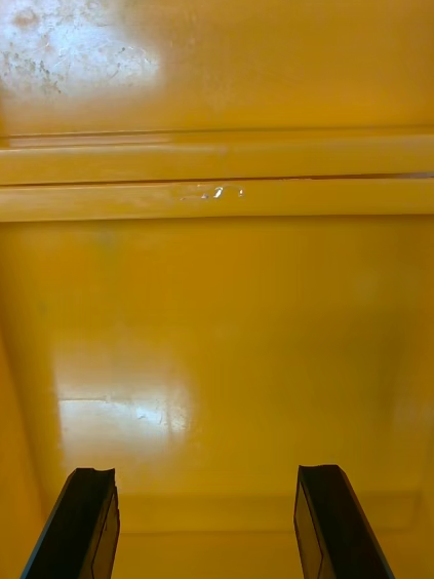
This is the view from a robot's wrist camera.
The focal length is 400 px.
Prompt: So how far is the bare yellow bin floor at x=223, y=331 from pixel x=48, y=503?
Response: about 20.8 cm

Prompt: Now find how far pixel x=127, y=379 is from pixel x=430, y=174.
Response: about 21.6 cm

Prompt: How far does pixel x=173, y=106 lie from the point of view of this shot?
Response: about 21.8 cm

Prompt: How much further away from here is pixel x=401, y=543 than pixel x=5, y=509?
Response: about 4.9 cm

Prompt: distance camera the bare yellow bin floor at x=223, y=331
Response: about 26.3 cm

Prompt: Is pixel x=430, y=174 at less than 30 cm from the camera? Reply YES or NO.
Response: YES

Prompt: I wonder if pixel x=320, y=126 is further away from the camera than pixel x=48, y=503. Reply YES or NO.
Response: NO

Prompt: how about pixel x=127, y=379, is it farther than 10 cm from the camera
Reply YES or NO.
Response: YES

